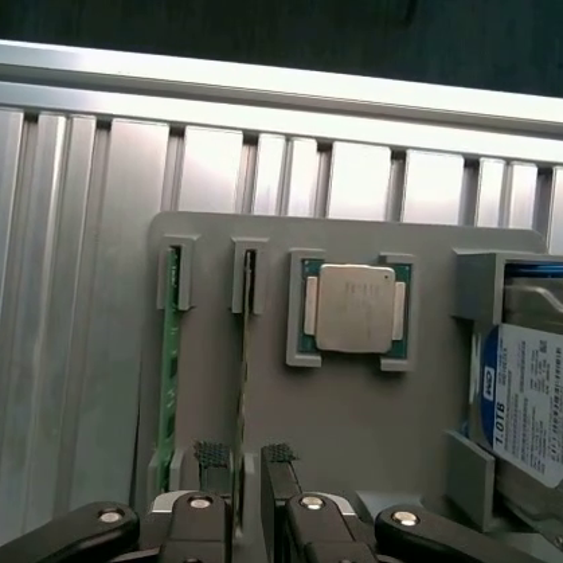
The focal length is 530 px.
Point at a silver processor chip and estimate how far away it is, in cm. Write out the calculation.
Position in the image: (356, 293)
Opposite edges: (353, 352), (357, 265)
Size in the image = √((357 − 353)² + (352 − 265)²) = 87 px
Actual size ≈ 4.3 cm
Distance = focal length × actual size ÷ size in the image = 530 × 4.3 ÷ 87 = 26.2 cm
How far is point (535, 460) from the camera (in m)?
0.209
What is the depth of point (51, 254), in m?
0.281
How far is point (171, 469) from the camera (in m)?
0.256
